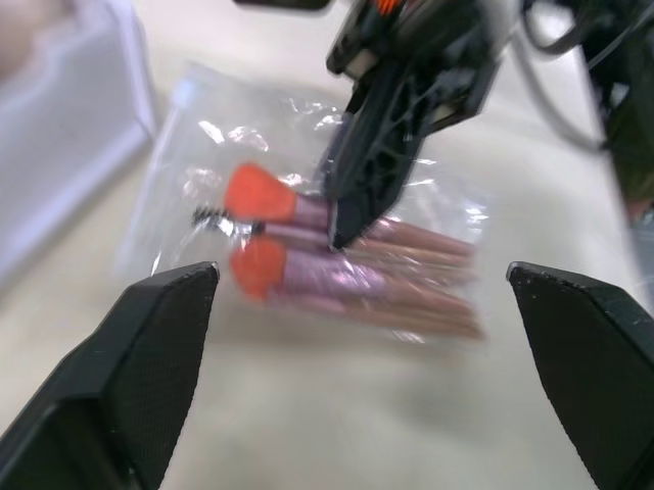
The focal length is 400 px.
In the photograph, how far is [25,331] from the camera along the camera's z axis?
15.1cm

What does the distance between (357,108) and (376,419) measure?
12.4 cm

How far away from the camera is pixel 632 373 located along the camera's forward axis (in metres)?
0.062

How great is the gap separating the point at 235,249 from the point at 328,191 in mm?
40

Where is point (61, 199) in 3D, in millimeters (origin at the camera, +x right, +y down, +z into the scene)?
(-111, -17, 167)

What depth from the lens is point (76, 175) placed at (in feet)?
0.561

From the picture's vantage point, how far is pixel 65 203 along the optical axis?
170mm

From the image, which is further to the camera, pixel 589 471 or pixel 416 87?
pixel 416 87

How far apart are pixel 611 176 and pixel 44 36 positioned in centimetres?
33.3

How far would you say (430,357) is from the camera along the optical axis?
0.164 metres

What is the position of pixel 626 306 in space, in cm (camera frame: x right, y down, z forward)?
(5.1, 1.1, 6.8)

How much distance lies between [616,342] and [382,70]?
0.383 feet

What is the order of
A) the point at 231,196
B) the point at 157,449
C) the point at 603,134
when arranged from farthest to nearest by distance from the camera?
the point at 603,134 → the point at 231,196 → the point at 157,449

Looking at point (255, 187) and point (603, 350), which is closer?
point (603, 350)

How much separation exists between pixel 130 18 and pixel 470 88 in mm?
143

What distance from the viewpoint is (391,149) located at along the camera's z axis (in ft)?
0.480

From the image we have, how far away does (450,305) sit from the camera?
0.514ft

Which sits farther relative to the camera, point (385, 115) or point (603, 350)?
point (385, 115)

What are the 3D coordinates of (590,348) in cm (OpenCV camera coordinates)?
(4.6, 1.9, 7.0)

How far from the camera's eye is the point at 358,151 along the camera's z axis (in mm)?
144

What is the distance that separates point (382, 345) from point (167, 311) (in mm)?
112

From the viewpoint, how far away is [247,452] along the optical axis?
0.128 m

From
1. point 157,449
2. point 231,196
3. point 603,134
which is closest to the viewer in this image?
point 157,449
